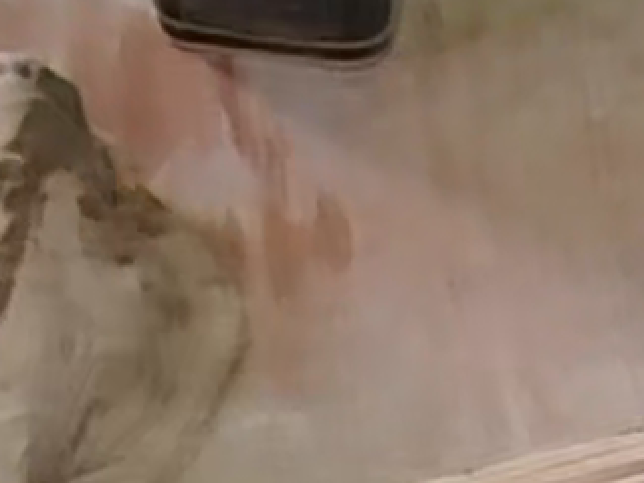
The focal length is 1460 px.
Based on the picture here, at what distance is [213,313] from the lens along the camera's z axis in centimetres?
48.0

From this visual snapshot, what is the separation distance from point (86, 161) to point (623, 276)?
0.177 metres

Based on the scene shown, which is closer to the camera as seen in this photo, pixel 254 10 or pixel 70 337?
pixel 70 337

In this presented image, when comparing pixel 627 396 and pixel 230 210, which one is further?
pixel 230 210

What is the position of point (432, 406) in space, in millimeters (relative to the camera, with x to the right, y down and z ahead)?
(35, 52, 459)

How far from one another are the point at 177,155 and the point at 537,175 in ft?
0.406

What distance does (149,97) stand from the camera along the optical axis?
52.6cm

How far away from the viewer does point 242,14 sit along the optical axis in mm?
510

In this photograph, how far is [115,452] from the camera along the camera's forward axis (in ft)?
1.482

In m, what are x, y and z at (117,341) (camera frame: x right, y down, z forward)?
(-0.062, 0.031, 0.453)

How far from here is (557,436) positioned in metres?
0.449

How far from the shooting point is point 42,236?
443 mm

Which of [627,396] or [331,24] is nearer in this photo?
[627,396]

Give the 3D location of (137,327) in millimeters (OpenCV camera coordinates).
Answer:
(-57, 27, 460)

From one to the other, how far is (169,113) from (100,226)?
6.8 cm

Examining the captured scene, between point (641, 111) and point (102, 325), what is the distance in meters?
0.199

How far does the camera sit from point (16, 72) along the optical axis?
18.32 inches

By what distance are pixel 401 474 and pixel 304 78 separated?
0.153 metres

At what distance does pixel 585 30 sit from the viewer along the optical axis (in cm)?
52.5

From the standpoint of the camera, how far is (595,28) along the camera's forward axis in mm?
525

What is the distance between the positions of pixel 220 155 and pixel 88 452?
118mm
